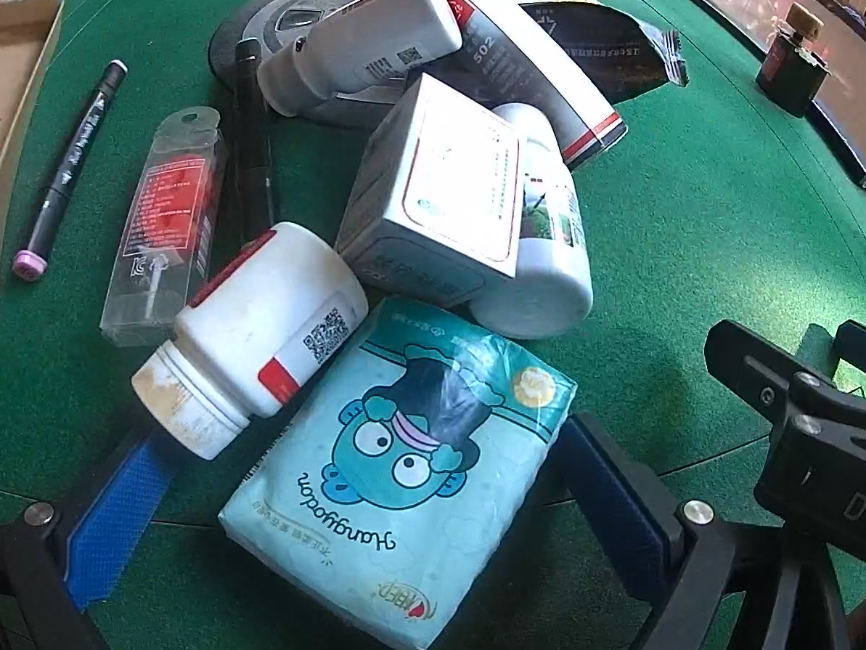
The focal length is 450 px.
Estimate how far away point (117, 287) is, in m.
0.12
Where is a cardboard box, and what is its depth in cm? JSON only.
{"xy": [428, 228], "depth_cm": 9.2}
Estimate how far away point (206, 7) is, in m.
0.27
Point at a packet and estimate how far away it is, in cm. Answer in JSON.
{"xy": [396, 481], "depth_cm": 8.6}
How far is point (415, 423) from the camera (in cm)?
9.3
